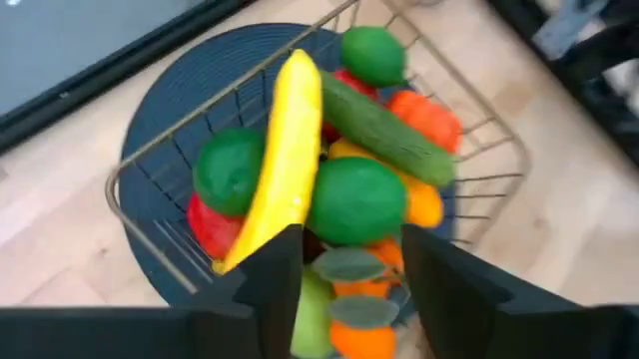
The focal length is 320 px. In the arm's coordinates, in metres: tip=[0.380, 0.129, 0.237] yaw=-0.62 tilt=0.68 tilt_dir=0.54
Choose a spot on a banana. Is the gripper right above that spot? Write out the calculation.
Banana: at (286, 150)
Going straight down, the gripper lands at: (262, 259)
Gap right in the image ≈ -0.007 m (measured parallel to the ground, though from here the point appears right of the landing spot)
Gap up in the image ≈ 0.065 m
Image right, in the arm's axes = (cos(yaw), sin(yaw)) = (cos(-0.62), sin(-0.62)) = (0.814, -0.581)
Image up, in the arm's axes = (-sin(yaw), cos(yaw)) = (0.581, 0.814)
Move = gap right × image right + gap up × image up = -0.007 × (0.814, -0.581) + 0.065 × (0.581, 0.814) = (0.032, 0.057) m
New position = tip + move = (0.380, 0.129) + (0.032, 0.057) = (0.412, 0.186) m
Length of the move = √(0.032² + 0.057²) = 0.065 m
Lined up (within 0.02 m)? 0.065 ≥ 0.02, so no
